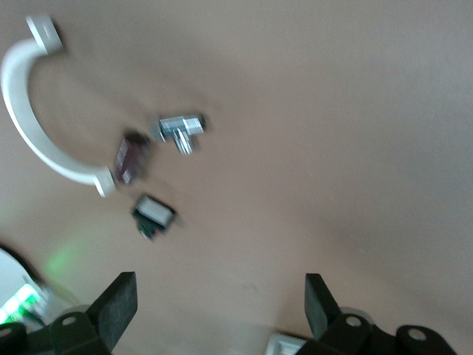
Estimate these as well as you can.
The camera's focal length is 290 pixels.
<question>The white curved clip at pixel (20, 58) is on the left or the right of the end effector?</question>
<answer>Left, no doubt.</answer>
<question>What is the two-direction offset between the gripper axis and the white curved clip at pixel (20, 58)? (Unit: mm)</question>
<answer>Go 221 millimetres to the left and 178 millimetres up.</answer>
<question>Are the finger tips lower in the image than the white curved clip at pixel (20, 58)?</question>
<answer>Yes.</answer>
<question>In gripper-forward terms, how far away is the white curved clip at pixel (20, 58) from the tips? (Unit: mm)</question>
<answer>Roughly 152 millimetres ahead of the tips.</answer>
